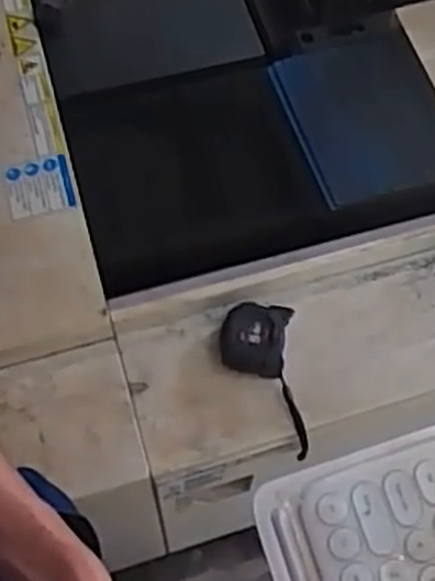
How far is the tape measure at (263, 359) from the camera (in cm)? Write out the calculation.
Opposite edges: (279, 306), (298, 461)
Actual size ≈ 15.2 cm
Apparent size = √((298 - 279)² + (461 - 306)²) = 156 px
Focal length ≈ 840 px
Depth = focal length · actual size / apparent size = 840 · 15.2 / 156 = 81.8 cm
